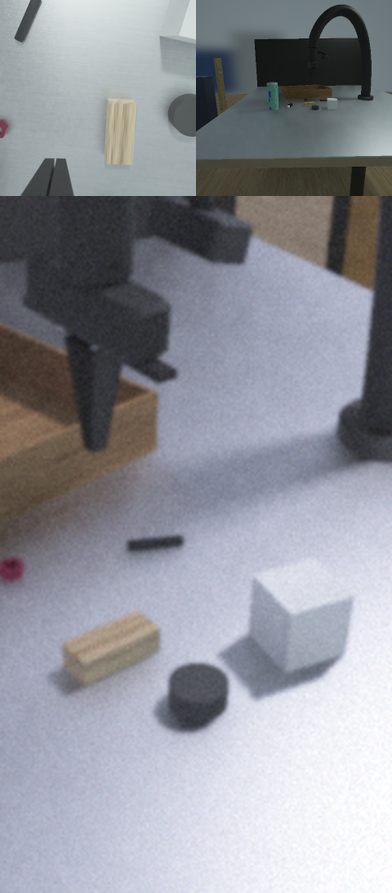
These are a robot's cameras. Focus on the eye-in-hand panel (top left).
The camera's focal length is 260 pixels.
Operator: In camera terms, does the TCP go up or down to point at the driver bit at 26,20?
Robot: up
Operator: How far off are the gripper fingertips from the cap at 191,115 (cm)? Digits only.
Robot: 15.3
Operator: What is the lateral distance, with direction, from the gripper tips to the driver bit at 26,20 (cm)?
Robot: left 3.2
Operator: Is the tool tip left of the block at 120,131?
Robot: Yes.
